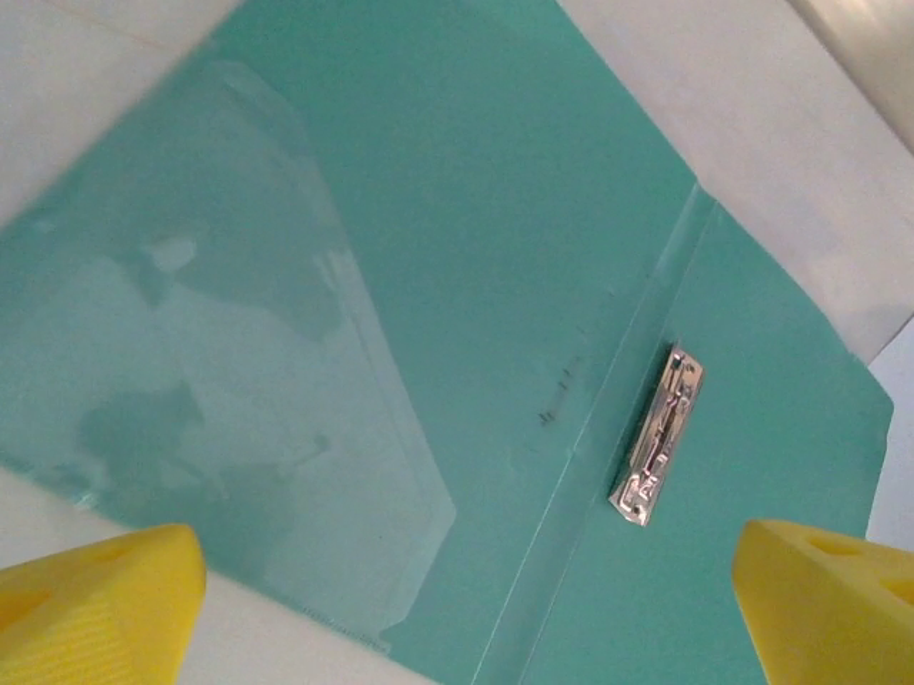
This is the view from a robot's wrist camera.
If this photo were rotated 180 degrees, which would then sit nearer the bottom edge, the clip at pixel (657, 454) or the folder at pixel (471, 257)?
the folder
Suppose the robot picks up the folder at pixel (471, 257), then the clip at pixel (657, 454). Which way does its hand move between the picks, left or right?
right
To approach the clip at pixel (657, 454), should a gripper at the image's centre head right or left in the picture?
right
